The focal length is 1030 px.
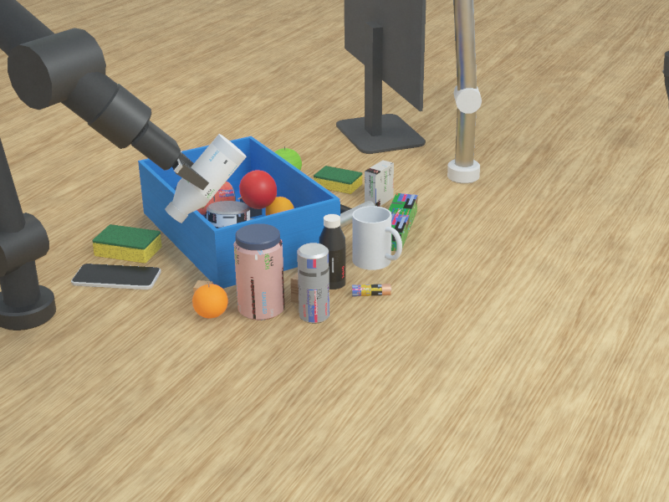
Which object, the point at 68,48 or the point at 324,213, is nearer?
the point at 68,48

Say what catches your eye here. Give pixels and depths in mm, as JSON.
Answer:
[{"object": "box", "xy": [402, 216], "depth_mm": 2057}]

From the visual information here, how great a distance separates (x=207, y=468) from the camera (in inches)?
56.81

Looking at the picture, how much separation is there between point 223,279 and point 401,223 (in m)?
0.382

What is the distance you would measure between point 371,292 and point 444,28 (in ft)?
5.815

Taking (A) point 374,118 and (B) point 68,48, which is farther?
(A) point 374,118

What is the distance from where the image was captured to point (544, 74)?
295.3 centimetres

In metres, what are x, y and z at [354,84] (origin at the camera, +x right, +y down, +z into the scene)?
(0.055, -0.468, 2.895)

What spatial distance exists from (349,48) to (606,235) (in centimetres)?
92.4

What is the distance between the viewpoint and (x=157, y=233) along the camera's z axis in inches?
79.22

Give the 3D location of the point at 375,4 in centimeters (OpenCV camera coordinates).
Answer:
(9.8, -58.2, 242.4)

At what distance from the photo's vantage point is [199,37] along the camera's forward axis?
10.937 ft

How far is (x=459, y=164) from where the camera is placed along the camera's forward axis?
2.283 m

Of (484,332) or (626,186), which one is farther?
(626,186)

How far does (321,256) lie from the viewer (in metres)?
1.717

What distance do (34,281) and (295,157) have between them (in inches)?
28.37

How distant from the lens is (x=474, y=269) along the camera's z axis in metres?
1.940

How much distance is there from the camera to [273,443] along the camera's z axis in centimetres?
149.0
